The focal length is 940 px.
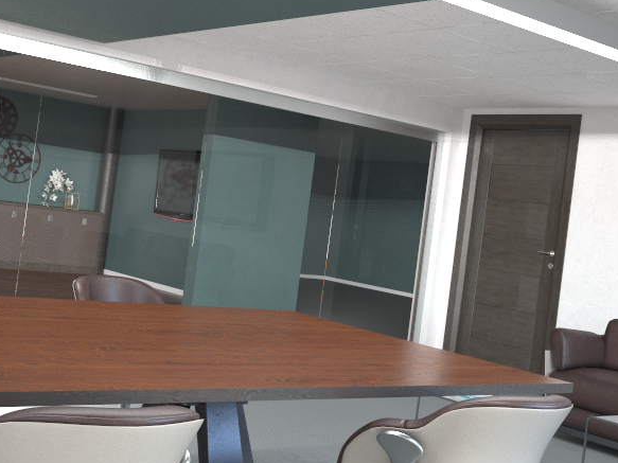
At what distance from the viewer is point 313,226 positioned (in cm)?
723

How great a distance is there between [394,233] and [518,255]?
0.99 meters

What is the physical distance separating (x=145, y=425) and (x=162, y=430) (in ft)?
0.13

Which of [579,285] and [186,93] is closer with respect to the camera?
[186,93]

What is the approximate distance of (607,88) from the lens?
6.29 meters

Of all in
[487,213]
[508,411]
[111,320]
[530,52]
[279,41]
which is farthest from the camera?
[487,213]

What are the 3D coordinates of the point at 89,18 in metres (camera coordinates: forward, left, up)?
(4.97, 1.19, 1.16)

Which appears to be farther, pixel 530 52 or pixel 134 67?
pixel 134 67

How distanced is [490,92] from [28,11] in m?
3.54

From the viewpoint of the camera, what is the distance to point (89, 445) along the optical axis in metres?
1.51

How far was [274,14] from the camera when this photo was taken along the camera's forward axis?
14.3 feet

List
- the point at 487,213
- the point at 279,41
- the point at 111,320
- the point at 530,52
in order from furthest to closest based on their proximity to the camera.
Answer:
the point at 487,213
the point at 279,41
the point at 530,52
the point at 111,320

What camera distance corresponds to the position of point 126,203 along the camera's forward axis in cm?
613

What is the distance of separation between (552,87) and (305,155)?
182 centimetres

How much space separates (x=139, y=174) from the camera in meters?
6.18

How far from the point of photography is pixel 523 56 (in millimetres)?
5532

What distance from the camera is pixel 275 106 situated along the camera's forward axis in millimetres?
6853

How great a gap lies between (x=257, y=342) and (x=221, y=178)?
12.4ft

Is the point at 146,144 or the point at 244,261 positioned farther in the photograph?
the point at 244,261

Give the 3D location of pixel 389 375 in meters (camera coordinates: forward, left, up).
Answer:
(2.67, -0.22, -0.40)

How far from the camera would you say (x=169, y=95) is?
20.6 ft

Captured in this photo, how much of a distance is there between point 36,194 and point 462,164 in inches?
151

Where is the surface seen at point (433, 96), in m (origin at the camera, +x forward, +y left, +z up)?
(7.60, -0.99, 1.08)
